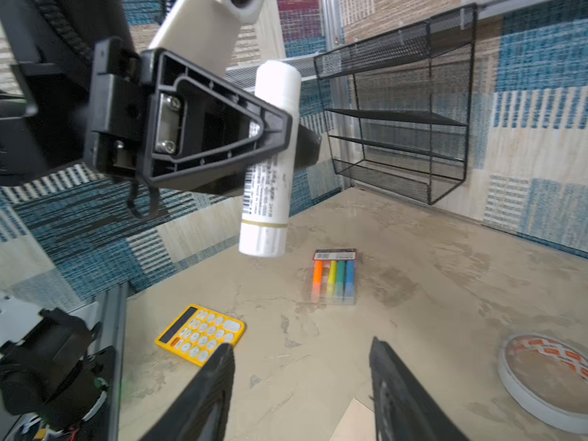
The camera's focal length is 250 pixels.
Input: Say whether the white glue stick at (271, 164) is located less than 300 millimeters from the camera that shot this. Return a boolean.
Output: True
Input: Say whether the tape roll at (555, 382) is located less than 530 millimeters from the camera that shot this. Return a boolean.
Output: True
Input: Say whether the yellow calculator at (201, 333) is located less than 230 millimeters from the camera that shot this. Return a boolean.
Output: False
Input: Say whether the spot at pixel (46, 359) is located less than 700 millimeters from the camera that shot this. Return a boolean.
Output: True
